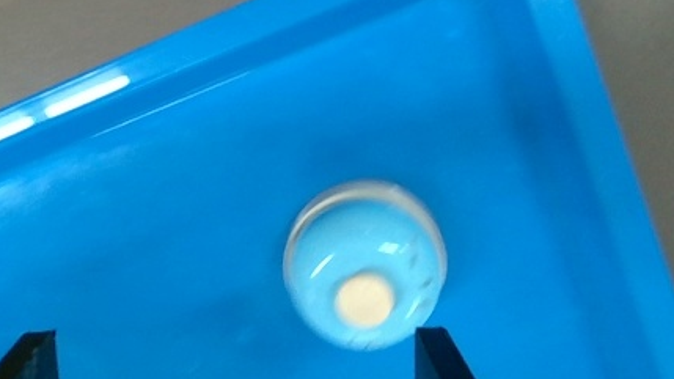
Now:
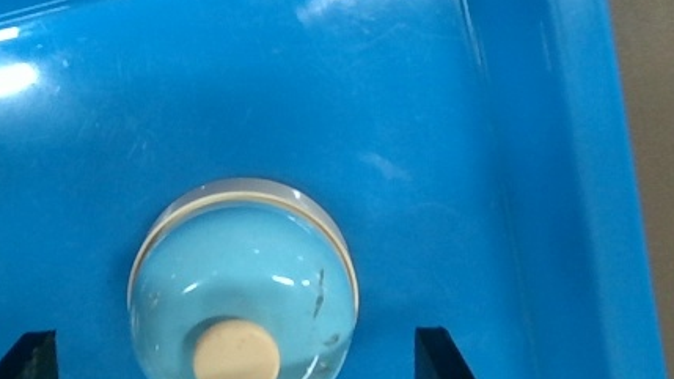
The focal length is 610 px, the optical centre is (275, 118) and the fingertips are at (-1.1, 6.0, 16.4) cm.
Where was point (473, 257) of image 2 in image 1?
[526, 210]
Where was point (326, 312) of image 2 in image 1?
[419, 265]
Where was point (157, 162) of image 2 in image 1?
[289, 181]
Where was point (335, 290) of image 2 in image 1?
[424, 248]
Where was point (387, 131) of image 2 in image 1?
[447, 130]
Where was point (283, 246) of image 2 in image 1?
[384, 224]
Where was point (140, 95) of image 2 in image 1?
[270, 136]
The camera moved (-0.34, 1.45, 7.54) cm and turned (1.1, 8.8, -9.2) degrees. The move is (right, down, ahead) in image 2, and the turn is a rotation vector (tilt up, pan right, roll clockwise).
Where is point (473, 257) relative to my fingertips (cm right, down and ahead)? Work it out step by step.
Match in image 1: (526, 210)
Lens distortion: small
Corrected for the turn = (526, 210) rotated by (-1.1, -8.8, 9.2) degrees = (406, 247)
Shift in x = 406 - 473 = -67 px
Pixels from centre = 406 - 275 = 131 px
Depth = (focal length * move right - pixels from centre * move ahead) / shift = (610 * (-0.34) - 131 * 7.54) / (-67) = (-207.4 - 987.74) / (-67) = -1195.14 / (-67) = 17.8 cm
Right of the camera = (x - centre x) * depth / focal length = (473 - 275) * 17.8 / 610 = 5.8 cm
Down from the camera = (y - centre y) * depth / focal length = (257 - 118) * 17.8 / 610 = 4.1 cm
Offset = (right, down, depth) - fingertips = (5.8, 4.1, 17.8) - (-1.1, 6.0, 16.4) = (6.9, -1.9, 1.4) cm
Would the fingertips close on that exact spot? no
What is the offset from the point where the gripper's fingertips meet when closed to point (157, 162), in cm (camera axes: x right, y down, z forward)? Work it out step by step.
Match in image 1: (289, 181)
Lens distortion: small
Corrected for the turn = (289, 181) rotated by (-1.1, -8.8, 9.2) degrees = (184, 187)
Shift in x = 184 - 157 = 27 px
Pixels from centre = 184 - 275 = -91 px
Depth = (focal length * move right - pixels from centre * move ahead) / shift = (610 * (-0.34) - (-91) * 7.54) / 27 = (-207.4 - (-686.14)) / 27 = 478.74 / 27 = 17.7 cm
Right of the camera = (x - centre x) * depth / focal length = (157 - 275) * 17.7 / 610 = -3.4 cm
Down from the camera = (y - centre y) * depth / focal length = (162 - 118) * 17.7 / 610 = 1.3 cm
Offset = (right, down, depth) - fingertips = (-3.4, 1.3, 17.7) - (-1.1, 6.0, 16.4) = (-2.3, -4.7, 1.3) cm
Would the fingertips close on that exact spot? no
